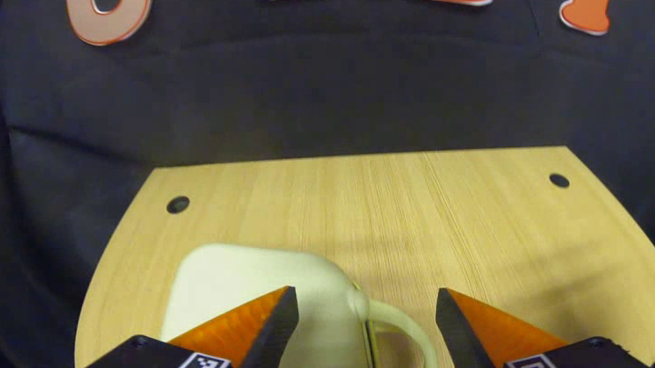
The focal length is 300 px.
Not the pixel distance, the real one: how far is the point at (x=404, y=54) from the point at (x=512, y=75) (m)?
~0.209 metres.

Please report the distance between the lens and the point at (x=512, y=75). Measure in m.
~0.404 metres.

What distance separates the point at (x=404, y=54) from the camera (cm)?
~39.5 centimetres.

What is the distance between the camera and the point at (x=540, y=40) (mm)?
~338 millimetres.

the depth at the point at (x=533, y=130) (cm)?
~49.2 centimetres.

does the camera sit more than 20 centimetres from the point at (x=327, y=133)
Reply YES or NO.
YES.

